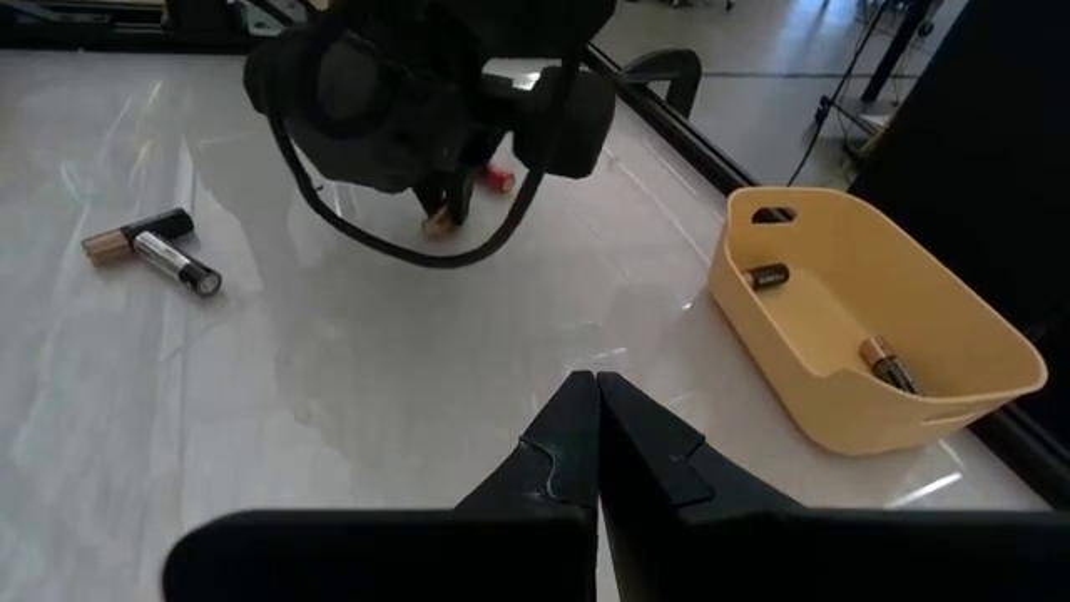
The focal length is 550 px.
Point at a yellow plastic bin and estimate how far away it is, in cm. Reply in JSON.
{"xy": [866, 290], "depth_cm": 32.3}
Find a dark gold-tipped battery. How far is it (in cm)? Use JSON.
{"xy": [881, 360], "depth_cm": 30.1}
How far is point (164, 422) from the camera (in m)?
0.22
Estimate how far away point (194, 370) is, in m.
0.24
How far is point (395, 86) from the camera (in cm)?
21.5
